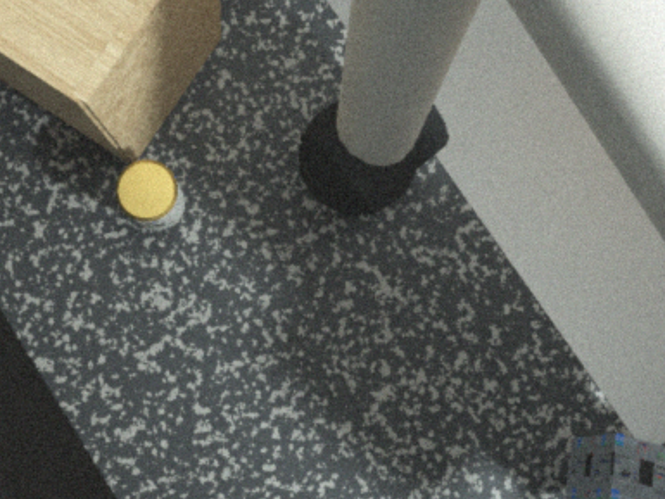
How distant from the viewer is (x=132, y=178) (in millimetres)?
736

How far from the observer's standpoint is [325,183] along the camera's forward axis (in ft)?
2.796

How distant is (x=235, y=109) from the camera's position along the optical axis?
877 mm

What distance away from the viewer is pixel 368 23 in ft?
1.529

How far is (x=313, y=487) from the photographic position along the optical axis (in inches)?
34.16

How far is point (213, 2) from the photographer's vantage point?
0.742 m

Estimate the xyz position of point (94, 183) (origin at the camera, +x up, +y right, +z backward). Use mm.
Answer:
(80, -289, -849)

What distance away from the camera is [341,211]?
0.872 metres

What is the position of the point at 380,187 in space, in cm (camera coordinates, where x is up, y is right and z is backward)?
(6.5, 4.7, -75.0)

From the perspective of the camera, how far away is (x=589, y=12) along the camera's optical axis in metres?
0.304

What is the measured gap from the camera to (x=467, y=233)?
90.8 cm
